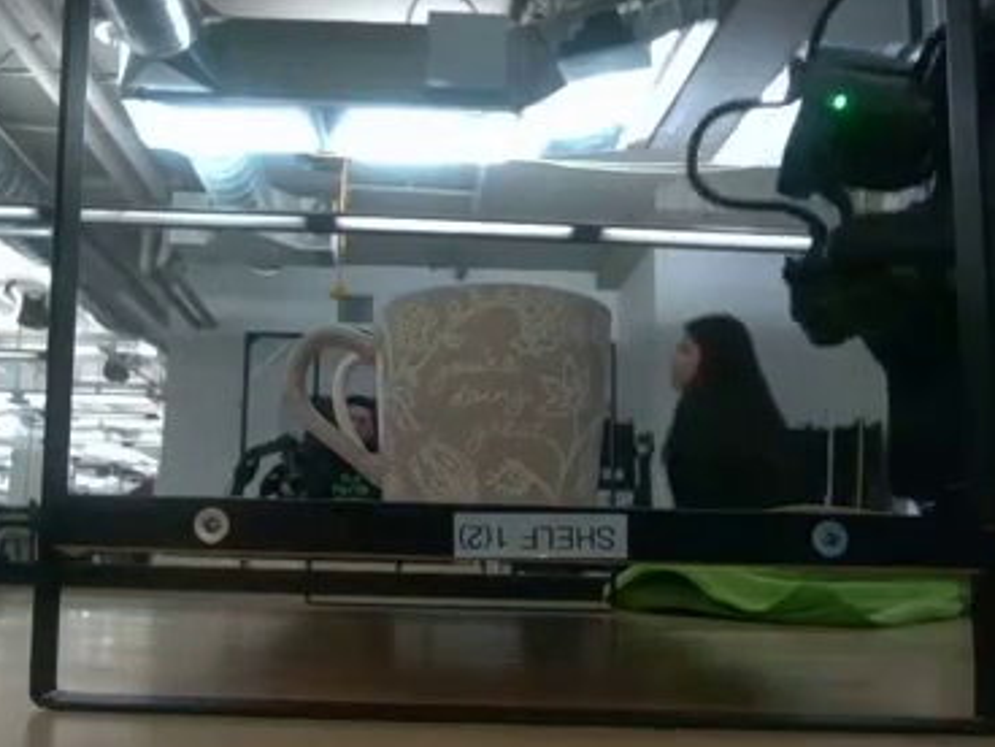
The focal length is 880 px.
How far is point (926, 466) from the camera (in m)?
0.41
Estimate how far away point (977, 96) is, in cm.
44.3
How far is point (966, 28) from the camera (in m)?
0.42
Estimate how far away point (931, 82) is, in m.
0.44
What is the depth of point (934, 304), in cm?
40.5
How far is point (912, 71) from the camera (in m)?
0.46
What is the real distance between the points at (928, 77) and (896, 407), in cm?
17.8
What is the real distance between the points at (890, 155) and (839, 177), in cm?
2.7
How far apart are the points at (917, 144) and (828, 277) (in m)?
0.10
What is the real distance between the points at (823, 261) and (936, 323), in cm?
6.5
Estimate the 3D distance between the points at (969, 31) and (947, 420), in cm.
19.0
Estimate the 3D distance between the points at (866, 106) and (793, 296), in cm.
9.8
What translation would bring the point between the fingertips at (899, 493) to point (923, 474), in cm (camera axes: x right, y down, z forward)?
0.8, -0.9, -0.7
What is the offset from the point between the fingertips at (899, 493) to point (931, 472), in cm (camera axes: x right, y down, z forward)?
1.3, -1.0, -0.5
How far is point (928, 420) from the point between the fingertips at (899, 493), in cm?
3.7
